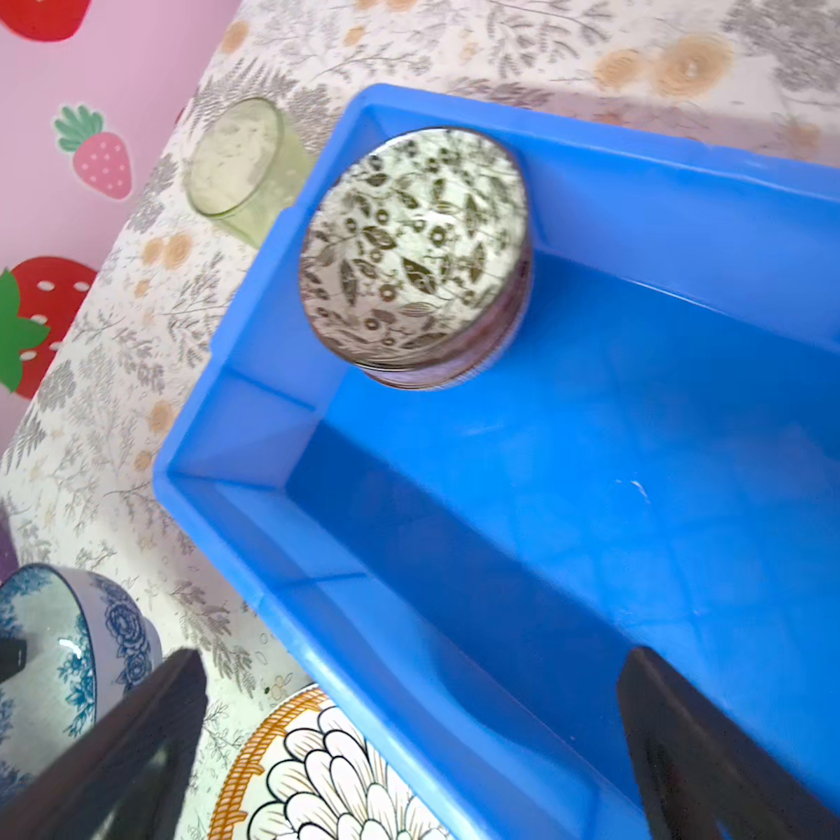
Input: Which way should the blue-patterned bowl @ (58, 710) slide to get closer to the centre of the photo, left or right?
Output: Right
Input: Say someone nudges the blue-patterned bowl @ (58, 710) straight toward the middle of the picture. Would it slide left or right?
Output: Right
